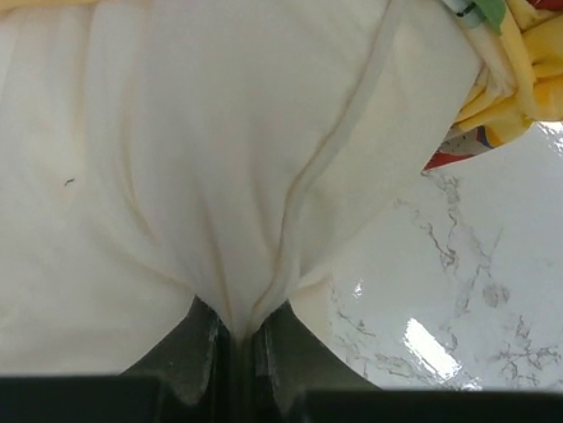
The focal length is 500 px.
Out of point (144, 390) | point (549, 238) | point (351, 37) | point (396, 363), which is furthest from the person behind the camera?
point (396, 363)

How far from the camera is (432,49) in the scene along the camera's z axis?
0.416ft

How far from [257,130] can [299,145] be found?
0.012m

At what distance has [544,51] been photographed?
121 mm

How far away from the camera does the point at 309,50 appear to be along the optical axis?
12.8 cm

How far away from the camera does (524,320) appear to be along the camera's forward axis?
0.266m

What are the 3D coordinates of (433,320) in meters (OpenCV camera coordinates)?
(0.082, 0.059, 0.276)

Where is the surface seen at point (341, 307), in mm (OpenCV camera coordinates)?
(34, 54, 285)

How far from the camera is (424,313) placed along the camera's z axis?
10.88 inches

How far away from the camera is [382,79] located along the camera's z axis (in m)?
0.128

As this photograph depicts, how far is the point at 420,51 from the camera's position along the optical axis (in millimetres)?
127

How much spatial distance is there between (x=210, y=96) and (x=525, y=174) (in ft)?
0.601

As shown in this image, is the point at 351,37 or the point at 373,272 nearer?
the point at 351,37

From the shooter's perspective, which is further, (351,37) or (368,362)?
(368,362)

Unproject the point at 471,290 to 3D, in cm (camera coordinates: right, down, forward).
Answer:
(10.0, 4.2, 26.9)

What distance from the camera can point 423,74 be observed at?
0.130m

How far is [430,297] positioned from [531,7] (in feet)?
0.606

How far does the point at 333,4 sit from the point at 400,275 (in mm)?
180

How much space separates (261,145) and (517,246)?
18.4 centimetres

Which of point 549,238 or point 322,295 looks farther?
point 322,295

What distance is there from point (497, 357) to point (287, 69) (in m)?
0.215

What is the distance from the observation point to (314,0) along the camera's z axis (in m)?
0.127

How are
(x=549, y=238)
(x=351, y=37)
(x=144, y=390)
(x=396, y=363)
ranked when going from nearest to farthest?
(x=144, y=390), (x=351, y=37), (x=549, y=238), (x=396, y=363)
